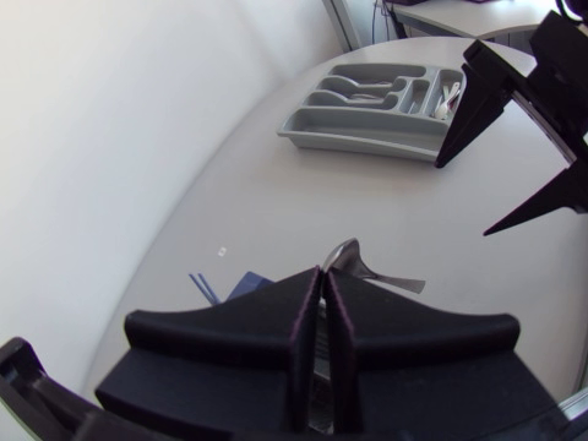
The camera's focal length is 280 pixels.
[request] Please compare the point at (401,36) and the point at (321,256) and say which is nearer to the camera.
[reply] The point at (321,256)
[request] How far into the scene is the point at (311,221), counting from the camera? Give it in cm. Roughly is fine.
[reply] Approximately 47cm
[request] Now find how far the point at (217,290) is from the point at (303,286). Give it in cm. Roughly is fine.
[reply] Approximately 44cm
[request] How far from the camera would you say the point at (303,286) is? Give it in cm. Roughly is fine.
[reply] Approximately 8cm
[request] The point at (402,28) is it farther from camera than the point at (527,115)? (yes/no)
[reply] Yes
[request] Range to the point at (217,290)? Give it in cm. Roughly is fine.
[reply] Approximately 49cm
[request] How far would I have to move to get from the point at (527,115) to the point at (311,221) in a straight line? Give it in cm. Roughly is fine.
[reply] Approximately 47cm
